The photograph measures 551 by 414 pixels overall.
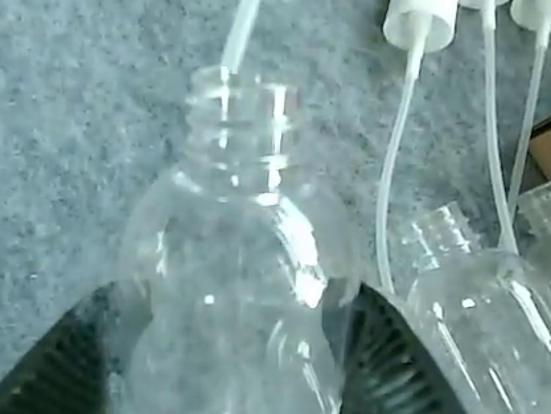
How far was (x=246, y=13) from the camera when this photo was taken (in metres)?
0.194

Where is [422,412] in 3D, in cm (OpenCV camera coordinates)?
(2.2, 3.0, 9.1)

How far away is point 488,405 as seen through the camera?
0.183m

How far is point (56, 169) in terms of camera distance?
165 mm

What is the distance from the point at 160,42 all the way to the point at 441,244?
10.9 centimetres

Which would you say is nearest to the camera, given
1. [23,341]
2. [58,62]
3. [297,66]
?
[23,341]

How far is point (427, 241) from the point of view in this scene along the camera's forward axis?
7.54 inches

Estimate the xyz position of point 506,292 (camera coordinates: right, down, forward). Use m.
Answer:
(0.073, 0.027, 0.195)

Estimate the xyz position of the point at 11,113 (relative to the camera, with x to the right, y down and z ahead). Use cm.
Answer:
(-7.5, -2.6, 16.5)

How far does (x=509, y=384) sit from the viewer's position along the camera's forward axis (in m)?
0.187

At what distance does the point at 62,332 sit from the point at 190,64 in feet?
0.344

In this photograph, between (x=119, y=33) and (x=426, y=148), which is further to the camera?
(x=426, y=148)

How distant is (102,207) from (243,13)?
0.261 ft

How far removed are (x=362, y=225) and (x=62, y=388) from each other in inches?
4.47

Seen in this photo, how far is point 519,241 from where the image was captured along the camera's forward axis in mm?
201

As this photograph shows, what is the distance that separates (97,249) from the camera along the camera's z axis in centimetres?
16.2

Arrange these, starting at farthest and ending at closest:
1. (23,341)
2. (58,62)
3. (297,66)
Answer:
(297,66) > (58,62) > (23,341)

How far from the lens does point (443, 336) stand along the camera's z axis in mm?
185

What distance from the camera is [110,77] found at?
0.176 meters

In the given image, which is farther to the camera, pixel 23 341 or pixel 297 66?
pixel 297 66

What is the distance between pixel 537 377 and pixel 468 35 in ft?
0.389

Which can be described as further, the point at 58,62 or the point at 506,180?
the point at 506,180

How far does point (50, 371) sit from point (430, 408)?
0.192 ft
